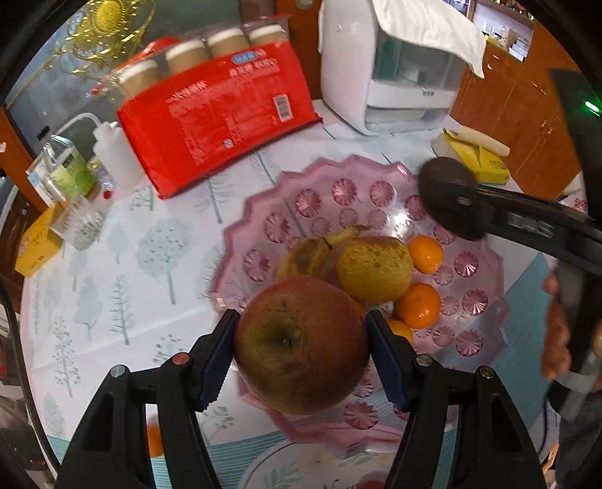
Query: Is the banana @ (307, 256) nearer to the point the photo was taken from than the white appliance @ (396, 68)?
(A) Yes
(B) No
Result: A
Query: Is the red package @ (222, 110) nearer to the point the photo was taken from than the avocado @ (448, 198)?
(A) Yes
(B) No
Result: B
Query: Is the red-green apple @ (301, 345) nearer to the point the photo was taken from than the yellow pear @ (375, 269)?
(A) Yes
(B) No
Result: A
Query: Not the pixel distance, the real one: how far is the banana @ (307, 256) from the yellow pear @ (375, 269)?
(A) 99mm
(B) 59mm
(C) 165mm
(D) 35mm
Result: B
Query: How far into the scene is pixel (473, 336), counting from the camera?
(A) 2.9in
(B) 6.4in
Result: B
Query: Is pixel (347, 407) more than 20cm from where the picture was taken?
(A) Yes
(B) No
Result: B
